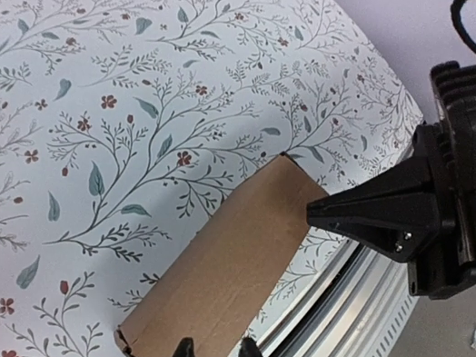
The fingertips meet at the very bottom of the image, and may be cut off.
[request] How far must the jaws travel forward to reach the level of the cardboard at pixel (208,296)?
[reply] 75 mm
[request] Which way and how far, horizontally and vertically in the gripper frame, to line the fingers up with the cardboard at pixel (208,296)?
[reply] 6 mm to the left; 46 mm down
